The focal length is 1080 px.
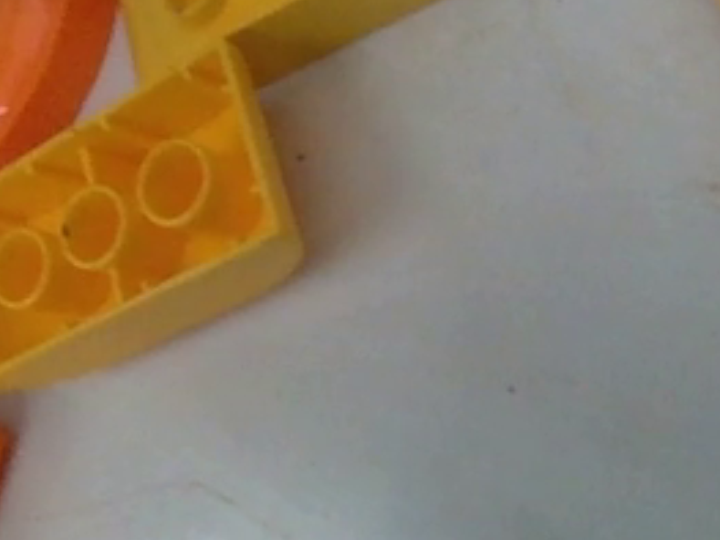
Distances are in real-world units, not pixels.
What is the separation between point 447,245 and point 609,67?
3.3 cm

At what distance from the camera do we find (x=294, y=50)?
167 mm

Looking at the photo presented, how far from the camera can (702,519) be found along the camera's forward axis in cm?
13.7

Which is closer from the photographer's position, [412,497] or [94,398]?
[412,497]

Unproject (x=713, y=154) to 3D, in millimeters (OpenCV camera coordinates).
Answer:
(45, -15, 142)

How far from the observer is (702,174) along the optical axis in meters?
0.142

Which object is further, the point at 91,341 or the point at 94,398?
the point at 94,398

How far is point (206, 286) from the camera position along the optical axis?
0.507ft

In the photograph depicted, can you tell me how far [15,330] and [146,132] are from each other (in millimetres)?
39

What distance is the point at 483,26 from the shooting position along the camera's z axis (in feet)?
0.522

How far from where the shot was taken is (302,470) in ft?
0.535

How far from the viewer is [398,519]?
6.10 inches

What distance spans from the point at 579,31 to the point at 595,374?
0.047m

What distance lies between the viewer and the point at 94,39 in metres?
0.190

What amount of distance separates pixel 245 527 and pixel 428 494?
0.104 ft

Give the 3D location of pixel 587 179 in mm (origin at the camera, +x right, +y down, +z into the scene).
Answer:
(31, -12, 149)

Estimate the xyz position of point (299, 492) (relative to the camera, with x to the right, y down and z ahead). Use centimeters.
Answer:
(-0.9, 3.4, 16.3)

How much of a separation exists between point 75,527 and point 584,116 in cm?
10.8

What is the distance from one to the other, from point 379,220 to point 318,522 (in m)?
0.046

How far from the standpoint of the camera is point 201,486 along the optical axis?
171 millimetres
